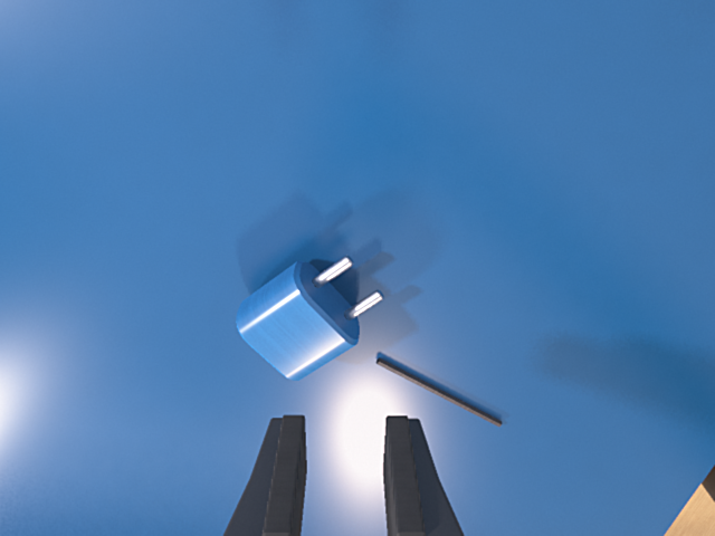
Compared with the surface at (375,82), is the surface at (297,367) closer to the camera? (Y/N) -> N
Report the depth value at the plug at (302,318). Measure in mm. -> Around 173 millimeters
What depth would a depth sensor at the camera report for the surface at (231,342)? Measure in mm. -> Around 210 millimeters
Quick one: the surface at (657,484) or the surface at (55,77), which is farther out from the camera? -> The surface at (657,484)
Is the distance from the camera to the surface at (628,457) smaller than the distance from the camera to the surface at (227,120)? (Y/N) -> N
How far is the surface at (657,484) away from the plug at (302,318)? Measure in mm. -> Around 222 millimeters
